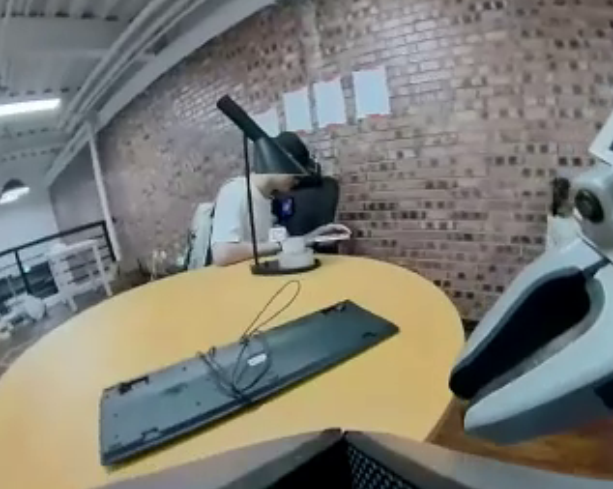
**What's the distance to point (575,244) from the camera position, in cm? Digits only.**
12.3

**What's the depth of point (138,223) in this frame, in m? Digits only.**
3.995

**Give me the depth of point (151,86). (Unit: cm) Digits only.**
306.7

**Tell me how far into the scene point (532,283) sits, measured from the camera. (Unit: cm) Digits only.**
13.4

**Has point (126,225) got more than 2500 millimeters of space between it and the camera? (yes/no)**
Yes

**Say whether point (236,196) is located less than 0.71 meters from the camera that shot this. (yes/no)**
No

